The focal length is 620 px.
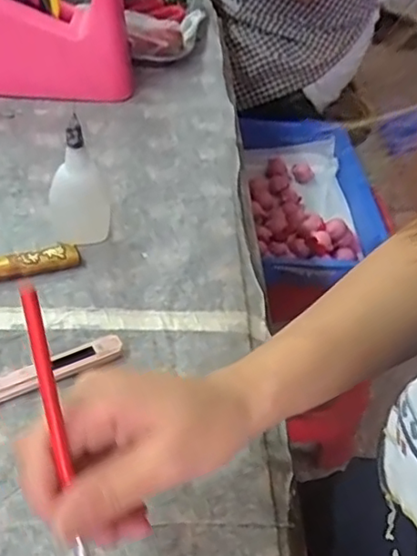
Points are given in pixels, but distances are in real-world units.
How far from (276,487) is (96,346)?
0.472 ft

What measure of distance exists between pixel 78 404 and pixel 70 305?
0.214 m

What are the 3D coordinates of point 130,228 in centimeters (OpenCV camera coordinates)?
(-6.3, -3.9, 50.2)

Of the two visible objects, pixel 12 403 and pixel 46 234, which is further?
pixel 46 234

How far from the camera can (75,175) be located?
17.63 inches

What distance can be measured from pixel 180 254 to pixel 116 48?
0.298 metres

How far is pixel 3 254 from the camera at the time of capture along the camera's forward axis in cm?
46.7

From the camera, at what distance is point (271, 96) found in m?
1.133

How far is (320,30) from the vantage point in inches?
43.92

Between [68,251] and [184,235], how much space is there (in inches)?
3.87

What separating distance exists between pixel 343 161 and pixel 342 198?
0.088 m

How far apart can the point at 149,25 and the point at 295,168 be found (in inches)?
19.63

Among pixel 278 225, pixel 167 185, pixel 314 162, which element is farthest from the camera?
pixel 314 162

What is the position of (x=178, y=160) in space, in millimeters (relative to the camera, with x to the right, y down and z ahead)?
(-28, -107, 588)

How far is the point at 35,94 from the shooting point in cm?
67.5

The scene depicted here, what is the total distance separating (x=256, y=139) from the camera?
113.0 centimetres

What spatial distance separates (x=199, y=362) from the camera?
0.409 m

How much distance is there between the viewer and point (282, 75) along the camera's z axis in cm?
112.8

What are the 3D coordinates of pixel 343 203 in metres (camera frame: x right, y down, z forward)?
(0.228, -0.123, 1.095)

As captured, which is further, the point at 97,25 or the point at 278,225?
the point at 278,225

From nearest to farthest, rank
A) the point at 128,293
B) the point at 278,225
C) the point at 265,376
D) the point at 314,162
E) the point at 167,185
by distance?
the point at 265,376
the point at 128,293
the point at 167,185
the point at 278,225
the point at 314,162

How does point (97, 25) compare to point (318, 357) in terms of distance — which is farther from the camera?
point (97, 25)

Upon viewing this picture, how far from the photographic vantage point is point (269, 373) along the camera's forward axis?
286 millimetres
